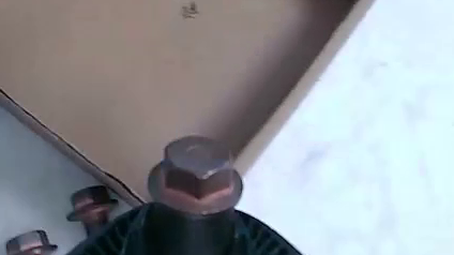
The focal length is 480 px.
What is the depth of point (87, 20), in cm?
23.2
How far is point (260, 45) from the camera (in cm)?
23.5
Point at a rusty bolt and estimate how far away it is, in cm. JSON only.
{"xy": [196, 179], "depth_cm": 10.2}
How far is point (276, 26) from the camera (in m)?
0.24
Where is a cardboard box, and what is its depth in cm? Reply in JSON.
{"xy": [136, 17], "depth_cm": 23.5}
